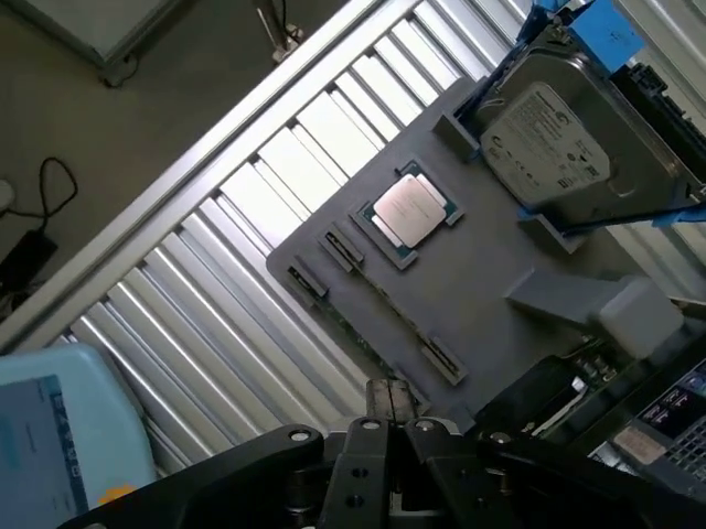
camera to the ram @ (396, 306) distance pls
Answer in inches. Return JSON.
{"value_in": 12.7}
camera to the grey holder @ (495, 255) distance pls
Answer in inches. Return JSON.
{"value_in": 12.7}
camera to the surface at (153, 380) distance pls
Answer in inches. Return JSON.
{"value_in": 13.4}
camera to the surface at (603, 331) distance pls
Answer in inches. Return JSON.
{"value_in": 7.7}
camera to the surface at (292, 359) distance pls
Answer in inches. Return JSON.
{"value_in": 13.3}
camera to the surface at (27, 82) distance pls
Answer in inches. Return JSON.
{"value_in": 46.8}
